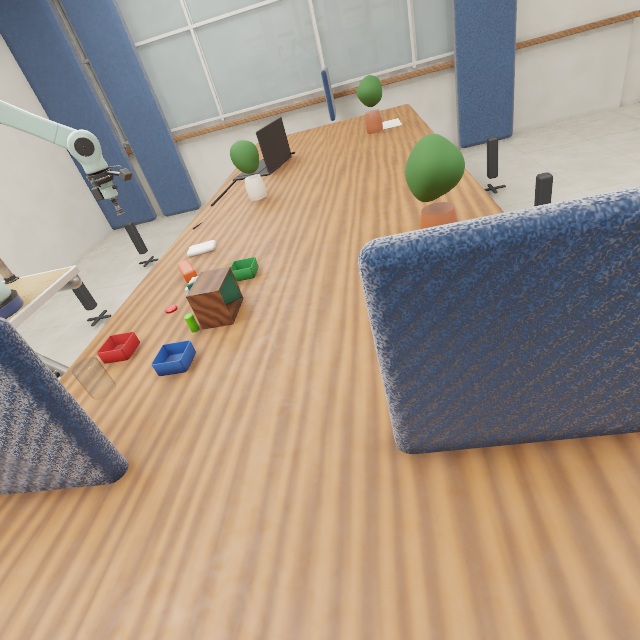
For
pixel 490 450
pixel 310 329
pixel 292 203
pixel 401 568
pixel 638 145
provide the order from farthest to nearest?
pixel 638 145
pixel 292 203
pixel 310 329
pixel 490 450
pixel 401 568

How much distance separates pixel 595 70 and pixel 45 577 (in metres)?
5.93

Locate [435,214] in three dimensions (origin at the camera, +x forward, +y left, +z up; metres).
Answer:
(1.198, -0.348, 0.318)

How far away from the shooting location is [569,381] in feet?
1.95

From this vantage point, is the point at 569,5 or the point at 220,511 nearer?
the point at 220,511

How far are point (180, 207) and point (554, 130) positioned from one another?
4.59 m

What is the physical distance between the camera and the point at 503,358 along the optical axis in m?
0.57

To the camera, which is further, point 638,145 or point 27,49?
point 27,49

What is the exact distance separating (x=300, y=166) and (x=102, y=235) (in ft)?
12.41

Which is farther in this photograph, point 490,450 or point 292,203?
point 292,203

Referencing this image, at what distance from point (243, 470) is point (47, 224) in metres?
4.84

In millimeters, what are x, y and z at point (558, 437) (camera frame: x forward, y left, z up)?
(667, -400, -197)

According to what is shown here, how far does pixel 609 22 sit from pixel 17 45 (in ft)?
20.27

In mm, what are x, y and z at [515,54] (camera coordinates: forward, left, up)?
(4121, -2026, 2751)

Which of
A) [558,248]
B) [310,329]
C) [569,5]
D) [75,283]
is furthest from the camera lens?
[569,5]

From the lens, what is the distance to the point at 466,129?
14.854ft

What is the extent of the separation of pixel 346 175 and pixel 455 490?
193.0cm

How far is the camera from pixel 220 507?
0.72m

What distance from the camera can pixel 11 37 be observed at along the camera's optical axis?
4241 millimetres

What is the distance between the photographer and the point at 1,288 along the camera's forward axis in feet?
3.86

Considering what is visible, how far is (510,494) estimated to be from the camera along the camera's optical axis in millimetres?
618

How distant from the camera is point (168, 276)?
1668 millimetres

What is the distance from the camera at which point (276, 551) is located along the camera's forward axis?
634mm
